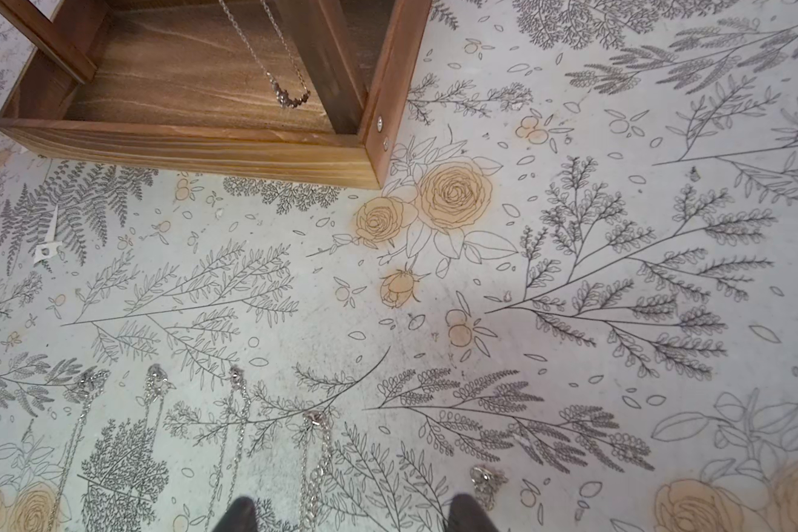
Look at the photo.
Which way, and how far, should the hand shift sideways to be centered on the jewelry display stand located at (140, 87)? Looks like 6.4 inches left.
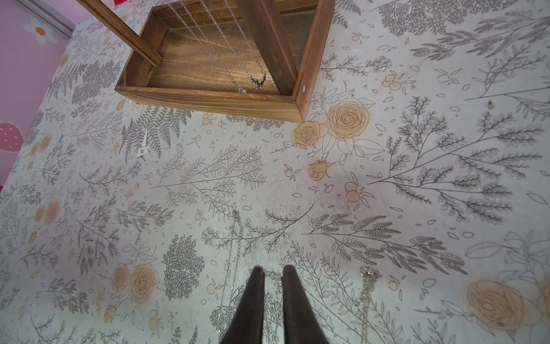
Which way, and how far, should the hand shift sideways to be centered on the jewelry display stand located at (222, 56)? Looks like 2.8 inches left.
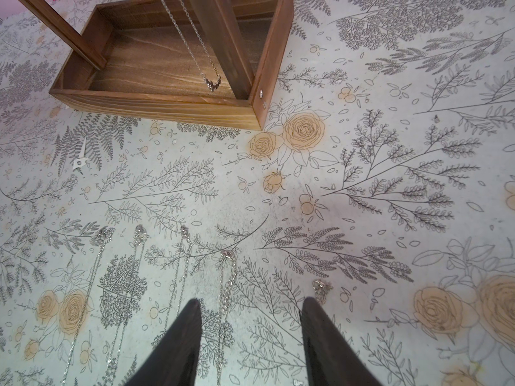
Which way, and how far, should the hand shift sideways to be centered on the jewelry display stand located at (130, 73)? Looks like 6.6 inches left.
